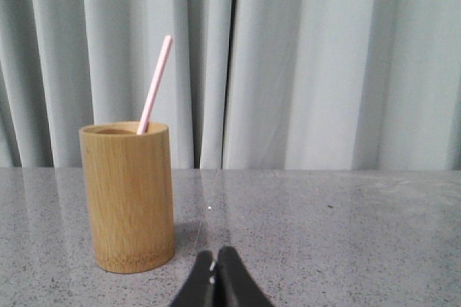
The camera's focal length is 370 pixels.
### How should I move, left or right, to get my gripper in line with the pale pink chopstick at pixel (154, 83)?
Left

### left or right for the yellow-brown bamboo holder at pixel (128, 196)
Left

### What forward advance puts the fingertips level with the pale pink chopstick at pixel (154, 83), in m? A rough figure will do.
0.30 m

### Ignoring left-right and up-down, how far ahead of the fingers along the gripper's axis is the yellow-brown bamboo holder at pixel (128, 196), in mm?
201 mm

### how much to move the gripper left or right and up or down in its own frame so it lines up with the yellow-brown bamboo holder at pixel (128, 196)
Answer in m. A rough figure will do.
0.08 m to the left / 0.06 m down

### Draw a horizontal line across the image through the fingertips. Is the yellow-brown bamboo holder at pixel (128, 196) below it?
No

